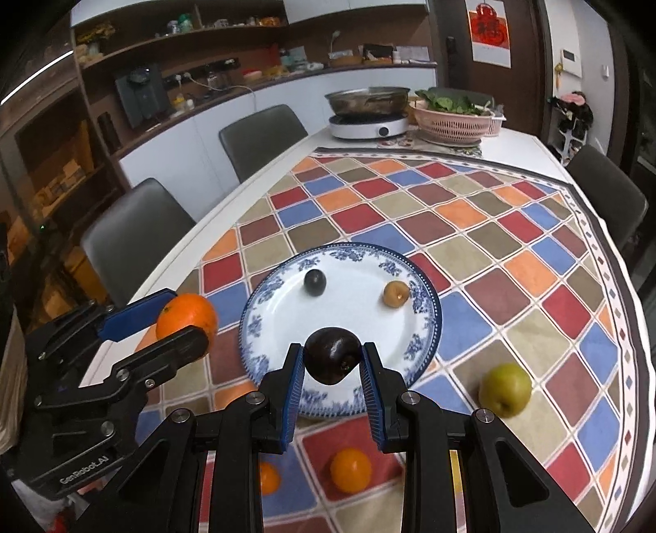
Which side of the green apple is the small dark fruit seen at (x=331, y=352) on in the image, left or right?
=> left
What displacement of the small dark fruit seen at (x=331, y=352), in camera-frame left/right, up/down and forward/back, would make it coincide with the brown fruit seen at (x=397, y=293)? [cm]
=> 6.7 cm to the right, 2.0 cm up, 14.5 cm forward
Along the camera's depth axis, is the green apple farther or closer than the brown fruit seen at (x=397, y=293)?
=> closer
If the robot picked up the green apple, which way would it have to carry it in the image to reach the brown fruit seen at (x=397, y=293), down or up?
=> up
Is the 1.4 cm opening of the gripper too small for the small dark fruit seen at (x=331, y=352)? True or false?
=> true
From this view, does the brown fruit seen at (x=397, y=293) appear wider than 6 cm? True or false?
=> false
